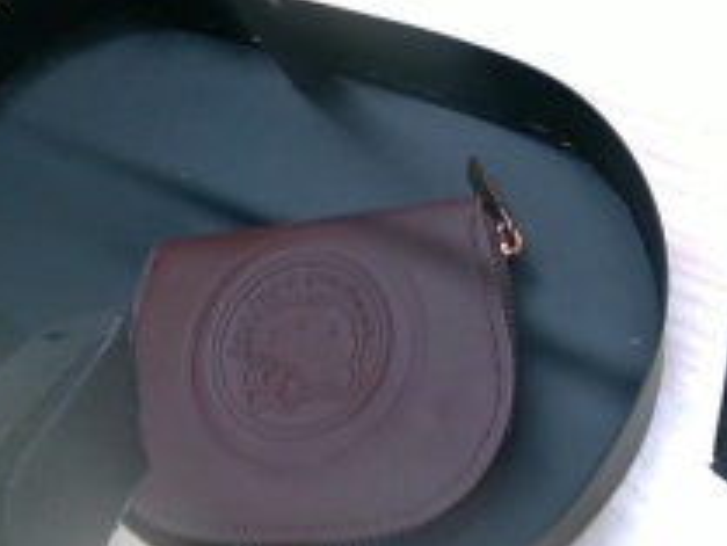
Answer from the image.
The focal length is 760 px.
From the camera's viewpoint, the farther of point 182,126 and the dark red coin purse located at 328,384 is point 182,126.
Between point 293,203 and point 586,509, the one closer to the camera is point 586,509.
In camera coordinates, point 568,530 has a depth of 168 millimeters.
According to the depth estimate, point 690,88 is 214 millimeters from the camera.
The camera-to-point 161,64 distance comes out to 294 millimeters.
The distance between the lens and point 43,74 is 317 millimeters.
